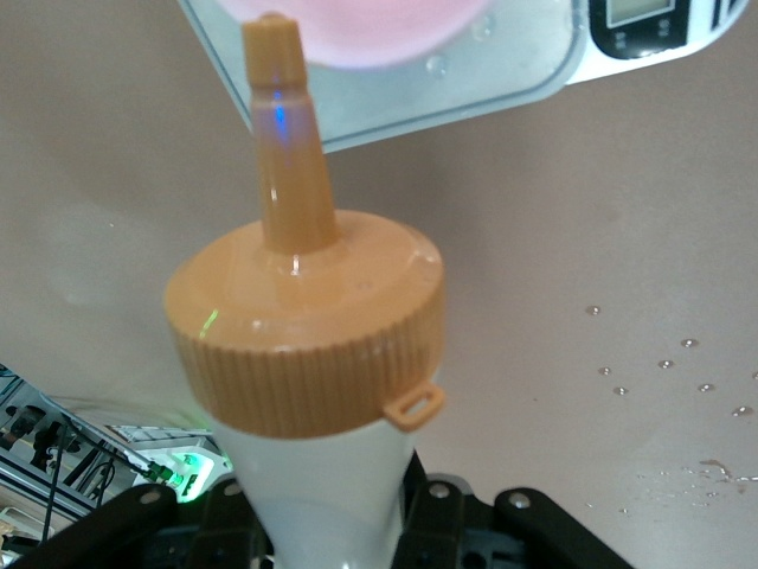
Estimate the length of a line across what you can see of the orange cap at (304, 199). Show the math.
Actual size ≈ 6.5 cm
Edge pixels: (304, 63), (304, 436)
Apparent size = 436 − 63 = 373 px
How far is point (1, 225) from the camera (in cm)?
36.1
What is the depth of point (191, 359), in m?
0.075
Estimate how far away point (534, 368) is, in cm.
35.5
